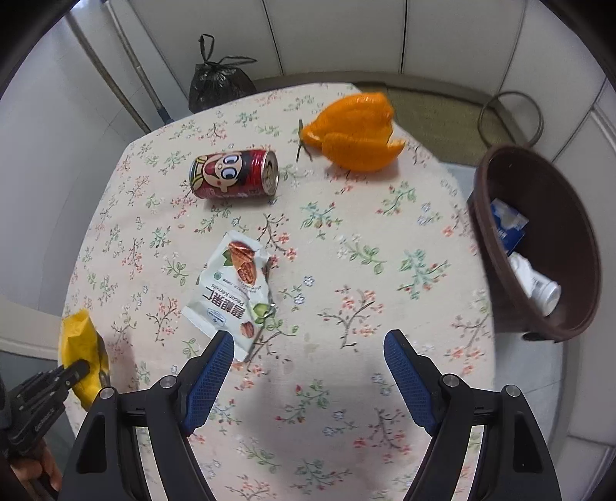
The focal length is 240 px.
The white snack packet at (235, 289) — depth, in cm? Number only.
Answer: 20.0
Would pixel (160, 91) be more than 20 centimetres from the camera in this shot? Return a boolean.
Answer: true
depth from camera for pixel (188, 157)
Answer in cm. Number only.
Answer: 28.2
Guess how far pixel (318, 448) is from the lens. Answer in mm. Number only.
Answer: 167
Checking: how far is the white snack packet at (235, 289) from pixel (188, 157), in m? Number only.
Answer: 0.226
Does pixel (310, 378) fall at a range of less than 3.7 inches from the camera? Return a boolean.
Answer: false
